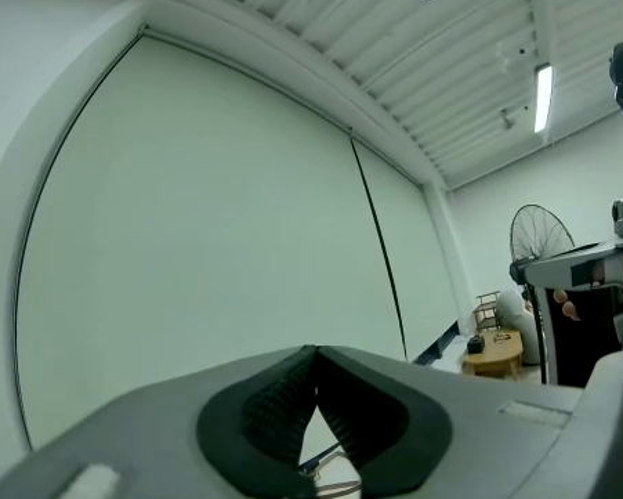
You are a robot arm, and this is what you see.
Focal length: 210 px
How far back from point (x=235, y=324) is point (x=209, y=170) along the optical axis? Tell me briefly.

Roughly 10 cm farther from the camera.

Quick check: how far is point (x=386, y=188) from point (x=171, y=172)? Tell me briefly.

Looks like 174 cm.

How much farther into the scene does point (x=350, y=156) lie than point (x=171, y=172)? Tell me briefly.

95 cm.

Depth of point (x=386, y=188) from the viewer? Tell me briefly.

Approximately 186 cm.

